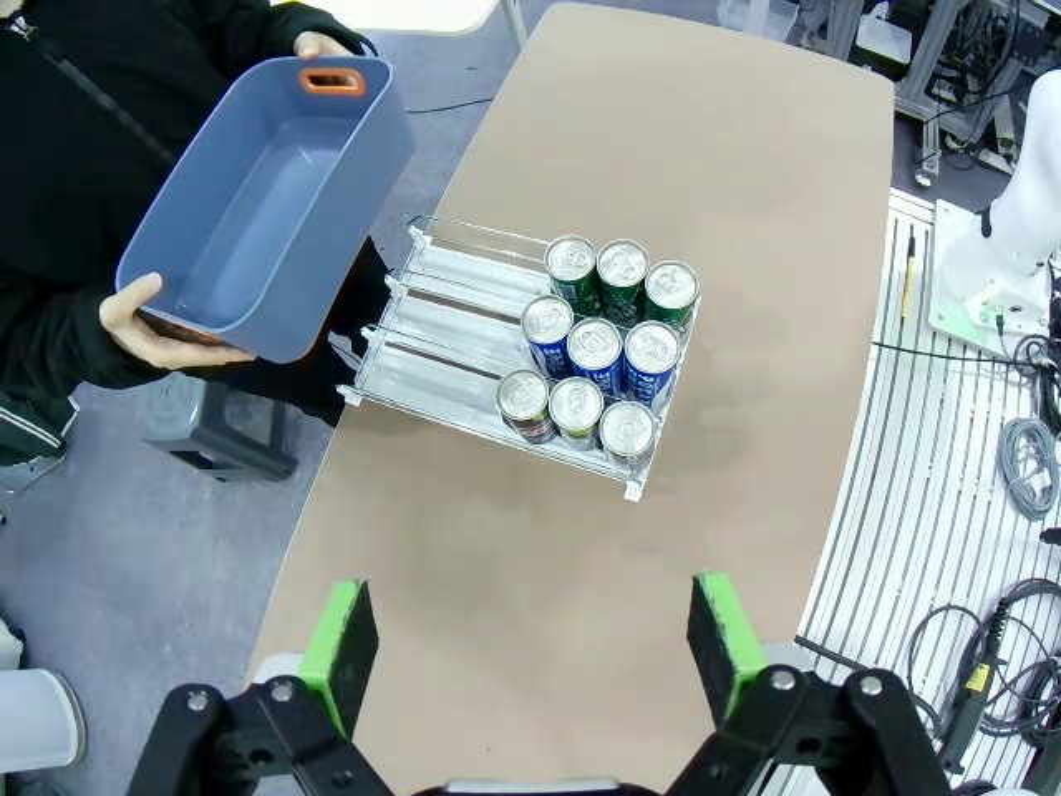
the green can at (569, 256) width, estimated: 4 centimeters
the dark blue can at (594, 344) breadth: 5 centimeters
